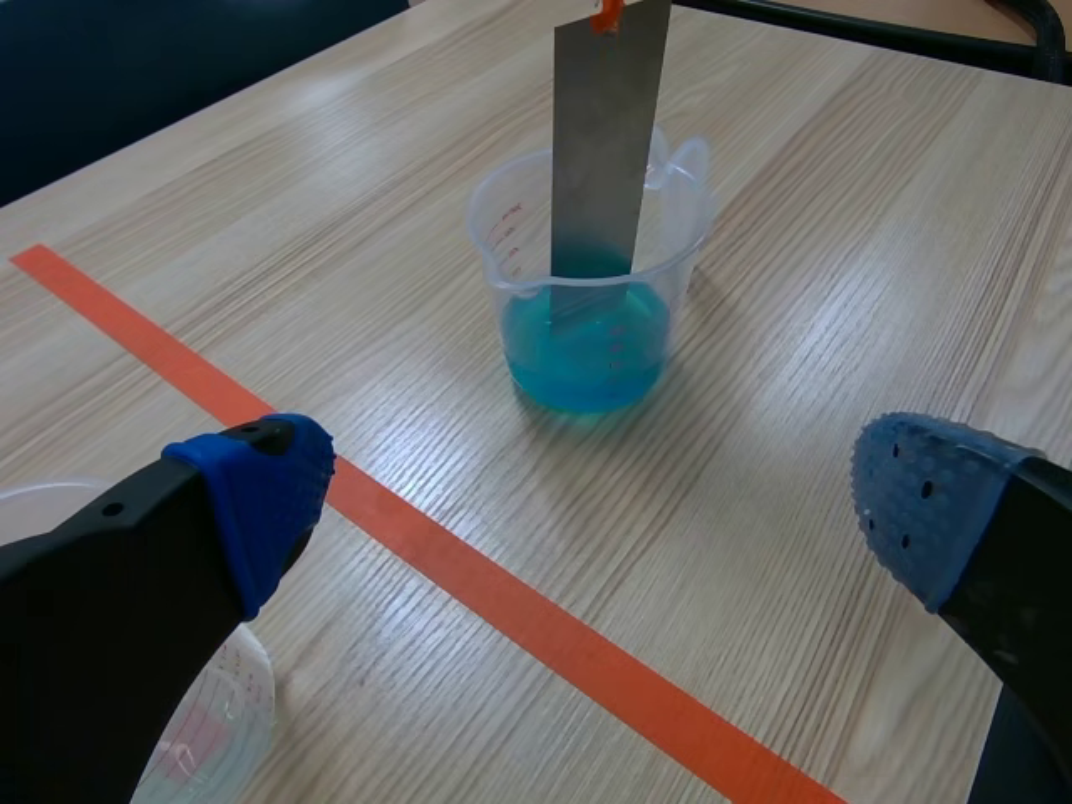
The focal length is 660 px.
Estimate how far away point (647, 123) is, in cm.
21.5
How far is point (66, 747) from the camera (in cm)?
6.5
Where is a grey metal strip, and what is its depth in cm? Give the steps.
Location: (603, 151)
Opposite edges: (553, 136), (650, 139)
Span in pixels = sqrt((650 - 553)**2 + (139 - 136)**2) = 97 px
Physical span ~ 3.3 cm
Depth = focal length * physical span / span in pixels = 660 * 3.3 / 97 = 22.5 cm
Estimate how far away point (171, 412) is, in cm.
30.8
